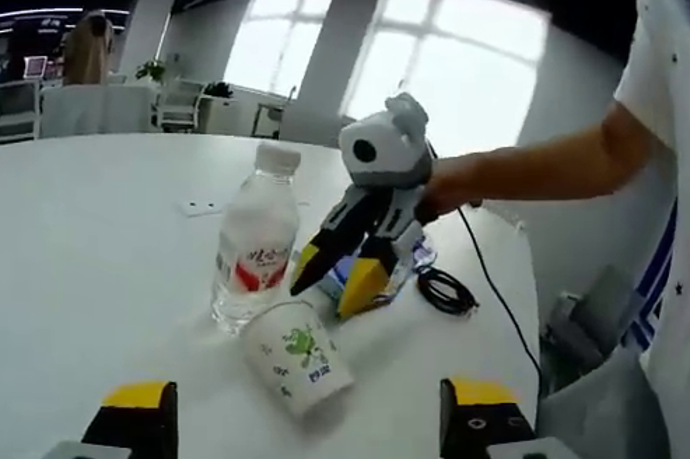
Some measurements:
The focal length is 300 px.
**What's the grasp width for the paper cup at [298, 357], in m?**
0.061 metres wide.

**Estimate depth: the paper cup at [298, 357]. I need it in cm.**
I'd estimate 20.1 centimetres.

